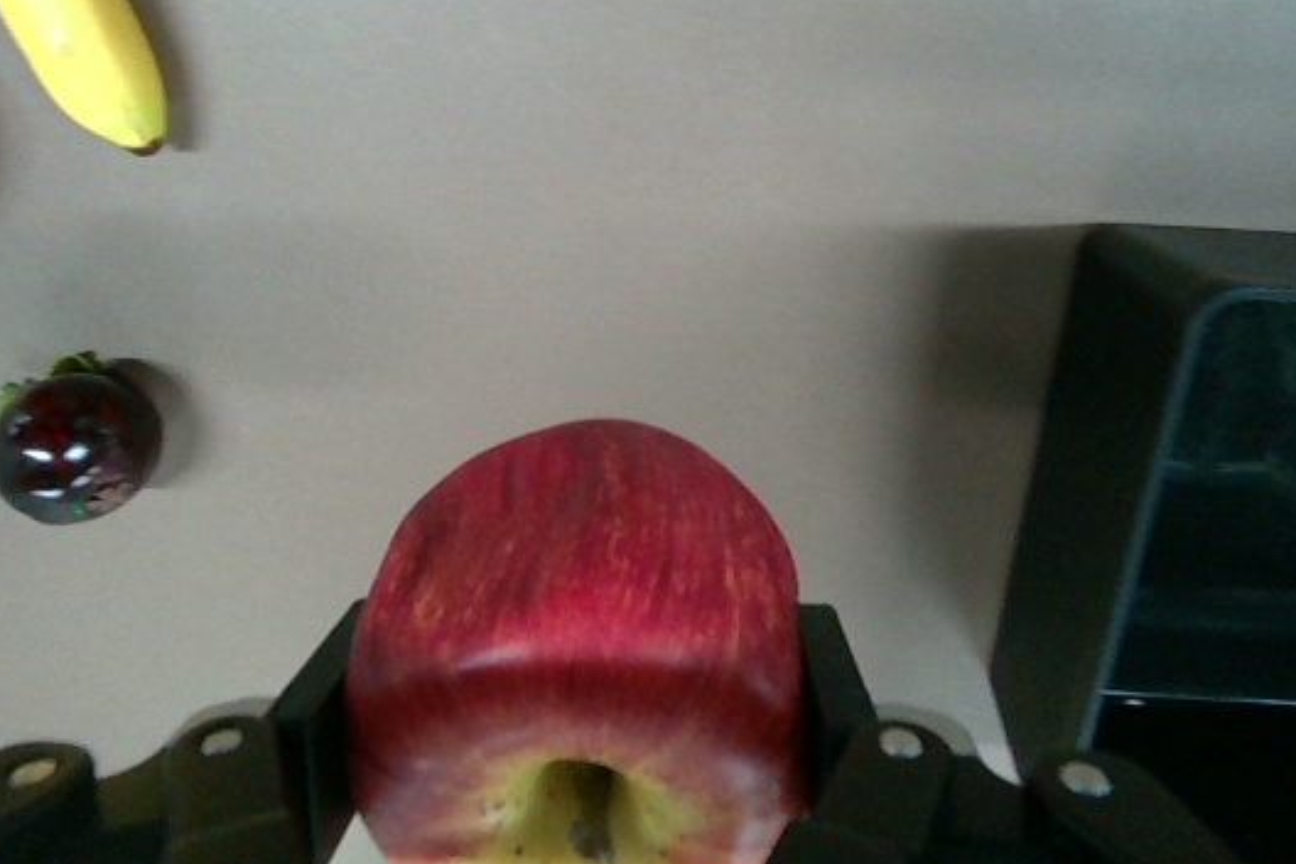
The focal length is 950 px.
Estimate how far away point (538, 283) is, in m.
0.379
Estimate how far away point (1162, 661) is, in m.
0.432
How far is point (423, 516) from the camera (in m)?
0.145
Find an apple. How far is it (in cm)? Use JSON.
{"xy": [575, 602], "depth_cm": 12.2}
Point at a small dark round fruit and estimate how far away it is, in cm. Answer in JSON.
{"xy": [74, 443], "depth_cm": 36.0}
